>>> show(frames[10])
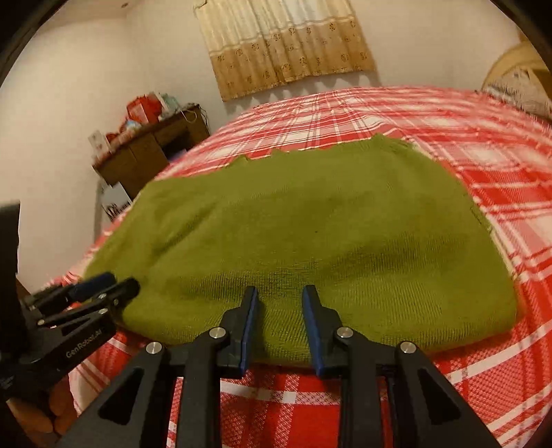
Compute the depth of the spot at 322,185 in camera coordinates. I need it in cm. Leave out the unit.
16.4
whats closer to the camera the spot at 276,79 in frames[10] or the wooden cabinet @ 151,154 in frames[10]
wooden cabinet @ 151,154 in frames[10]
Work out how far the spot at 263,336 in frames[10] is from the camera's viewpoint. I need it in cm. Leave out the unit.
9.5
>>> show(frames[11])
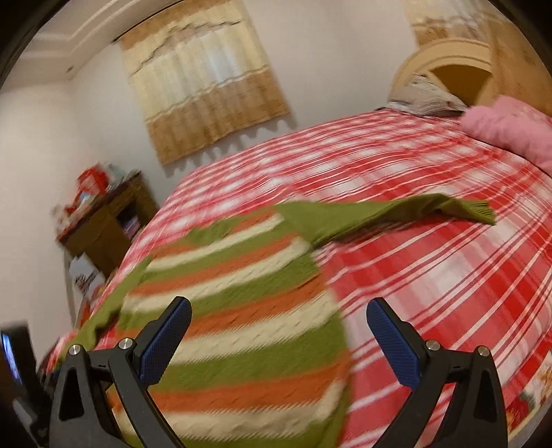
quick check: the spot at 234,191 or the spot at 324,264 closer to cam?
spot at 324,264
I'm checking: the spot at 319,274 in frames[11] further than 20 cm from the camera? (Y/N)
Y
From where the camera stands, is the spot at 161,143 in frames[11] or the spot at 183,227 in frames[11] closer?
spot at 183,227 in frames[11]
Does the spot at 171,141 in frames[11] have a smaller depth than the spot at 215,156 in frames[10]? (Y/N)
N
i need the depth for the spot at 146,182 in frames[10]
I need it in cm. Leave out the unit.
138.8
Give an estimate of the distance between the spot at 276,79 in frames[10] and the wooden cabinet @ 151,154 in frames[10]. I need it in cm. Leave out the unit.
131.7
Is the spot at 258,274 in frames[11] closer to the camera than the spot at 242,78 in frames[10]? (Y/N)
Y
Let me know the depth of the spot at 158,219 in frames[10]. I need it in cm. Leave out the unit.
20.6
